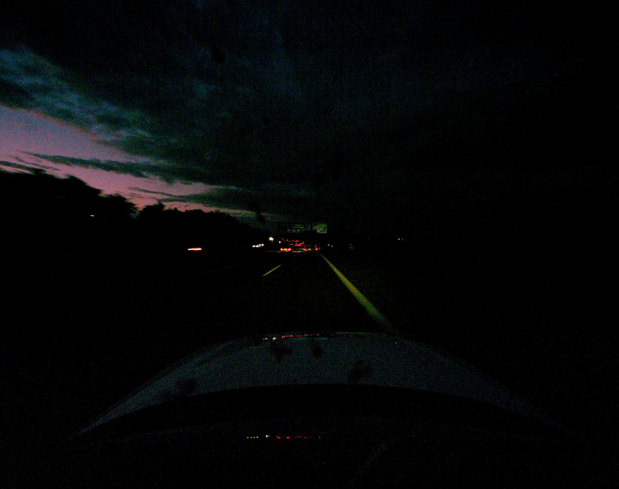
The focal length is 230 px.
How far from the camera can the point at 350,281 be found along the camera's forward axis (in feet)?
31.4

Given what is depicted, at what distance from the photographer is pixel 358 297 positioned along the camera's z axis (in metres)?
6.62

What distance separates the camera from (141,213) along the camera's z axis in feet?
185

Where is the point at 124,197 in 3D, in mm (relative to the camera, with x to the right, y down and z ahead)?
(-35306, -8340, 43101)

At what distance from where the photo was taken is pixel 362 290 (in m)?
7.56

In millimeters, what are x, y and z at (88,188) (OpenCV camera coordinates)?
(-35136, -8361, 36089)

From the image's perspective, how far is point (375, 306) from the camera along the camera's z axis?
224 inches

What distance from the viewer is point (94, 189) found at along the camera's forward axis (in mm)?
36743

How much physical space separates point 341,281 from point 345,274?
2.31m

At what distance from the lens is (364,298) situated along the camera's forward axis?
648 centimetres

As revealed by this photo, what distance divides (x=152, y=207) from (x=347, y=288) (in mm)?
65609

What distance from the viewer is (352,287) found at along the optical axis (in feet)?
26.7

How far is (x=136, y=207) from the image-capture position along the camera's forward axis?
4435 cm

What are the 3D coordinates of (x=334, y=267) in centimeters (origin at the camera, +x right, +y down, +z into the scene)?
(138, 159, 1518)
